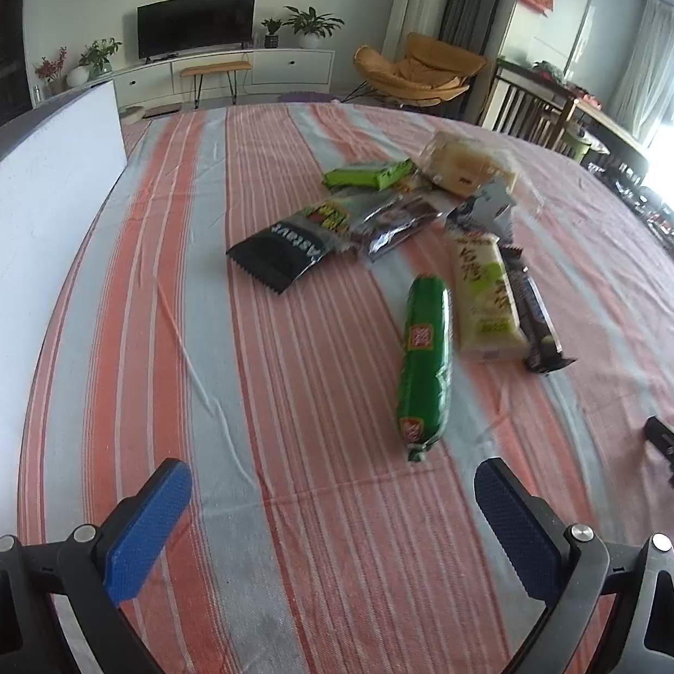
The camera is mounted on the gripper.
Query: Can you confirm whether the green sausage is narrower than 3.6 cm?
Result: yes
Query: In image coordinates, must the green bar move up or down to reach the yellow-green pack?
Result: down
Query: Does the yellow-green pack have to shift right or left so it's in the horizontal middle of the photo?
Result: left
